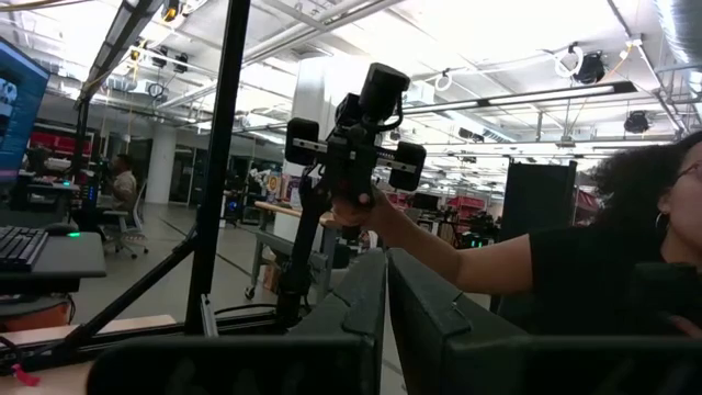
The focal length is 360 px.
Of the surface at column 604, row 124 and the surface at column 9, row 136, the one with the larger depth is the surface at column 604, row 124.
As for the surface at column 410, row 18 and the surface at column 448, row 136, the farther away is the surface at column 448, row 136.
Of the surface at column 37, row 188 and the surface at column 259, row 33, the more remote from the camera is the surface at column 259, row 33.
